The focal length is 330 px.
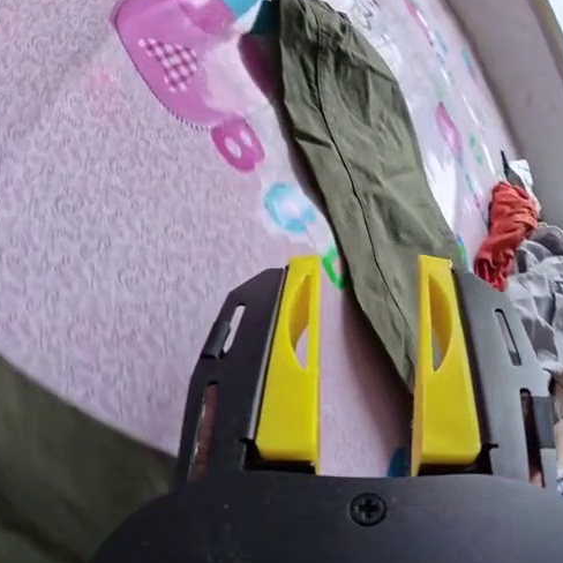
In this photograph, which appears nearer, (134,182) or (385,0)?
(134,182)

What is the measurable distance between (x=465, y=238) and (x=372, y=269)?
36.0cm

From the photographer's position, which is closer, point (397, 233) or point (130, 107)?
point (130, 107)

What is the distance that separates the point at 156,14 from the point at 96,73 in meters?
0.08

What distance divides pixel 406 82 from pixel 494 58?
1513 mm

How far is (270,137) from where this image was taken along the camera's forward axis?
0.26 meters

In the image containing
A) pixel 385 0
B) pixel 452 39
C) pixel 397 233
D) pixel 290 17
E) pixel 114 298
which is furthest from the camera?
pixel 452 39

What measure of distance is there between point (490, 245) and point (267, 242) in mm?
544

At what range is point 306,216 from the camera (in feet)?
0.89

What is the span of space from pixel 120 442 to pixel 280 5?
0.36 meters

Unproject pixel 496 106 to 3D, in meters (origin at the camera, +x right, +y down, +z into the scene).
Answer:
(1.113, -0.949, 1.327)

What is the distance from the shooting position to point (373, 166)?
0.32 meters

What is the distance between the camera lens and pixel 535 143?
1456mm

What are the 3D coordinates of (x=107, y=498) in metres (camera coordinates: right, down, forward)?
(-0.096, 0.111, 0.139)

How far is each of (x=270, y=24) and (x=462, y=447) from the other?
0.38 metres

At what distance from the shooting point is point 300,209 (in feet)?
0.88

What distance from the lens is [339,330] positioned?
27.6cm

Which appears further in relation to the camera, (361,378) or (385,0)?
(385,0)

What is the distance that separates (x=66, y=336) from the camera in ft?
0.49

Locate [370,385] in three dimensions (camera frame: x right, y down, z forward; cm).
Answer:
(8.1, 9.9, 29.1)

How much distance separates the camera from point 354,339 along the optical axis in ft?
0.94

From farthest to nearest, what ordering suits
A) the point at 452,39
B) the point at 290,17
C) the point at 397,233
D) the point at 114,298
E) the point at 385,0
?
the point at 452,39
the point at 385,0
the point at 397,233
the point at 290,17
the point at 114,298

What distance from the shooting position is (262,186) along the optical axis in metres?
0.25
